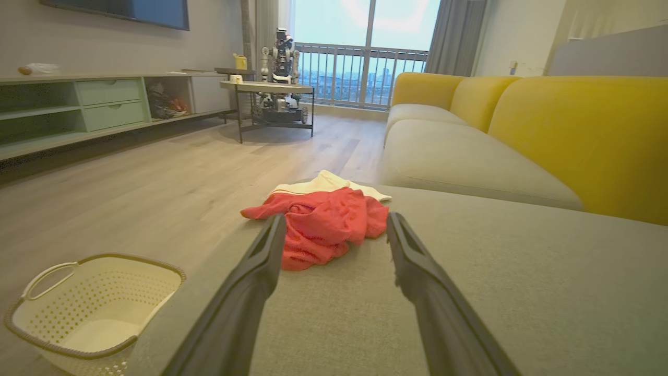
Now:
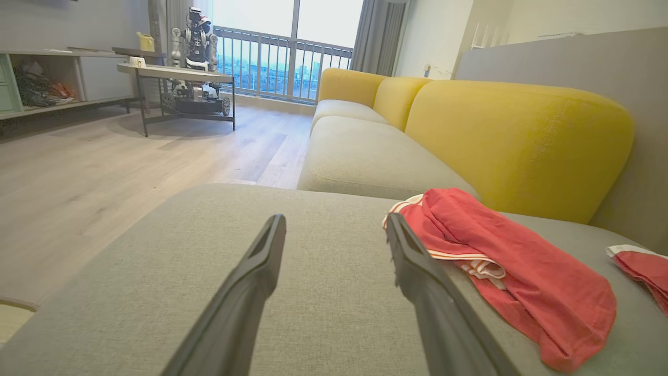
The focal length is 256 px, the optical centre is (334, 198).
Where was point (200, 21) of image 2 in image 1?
[284, 39]
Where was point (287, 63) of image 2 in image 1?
[360, 72]
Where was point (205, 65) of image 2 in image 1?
[289, 78]
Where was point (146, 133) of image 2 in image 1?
[241, 140]
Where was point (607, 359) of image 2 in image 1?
out of view
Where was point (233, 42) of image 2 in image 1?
[311, 55]
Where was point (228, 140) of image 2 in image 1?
[308, 146]
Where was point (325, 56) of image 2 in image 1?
[399, 61]
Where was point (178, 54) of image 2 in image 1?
[267, 70]
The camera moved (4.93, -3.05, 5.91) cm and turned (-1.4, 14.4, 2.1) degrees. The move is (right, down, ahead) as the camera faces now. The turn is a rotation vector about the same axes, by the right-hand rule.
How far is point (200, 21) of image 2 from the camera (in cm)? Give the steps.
Match in image 1: (284, 39)
Lens distortion: too large to triangulate
Estimated depth ≈ 235.6 cm
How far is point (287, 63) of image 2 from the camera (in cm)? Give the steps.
Match in image 1: (360, 72)
Lens distortion: small
With the camera's turn undone = (360, 72) rotated by (1.4, -14.4, -2.1) degrees = (290, 63)
Disparity in x = 290 - 287 = 3 px, too small to triangulate
Estimated depth ≈ 366.7 cm
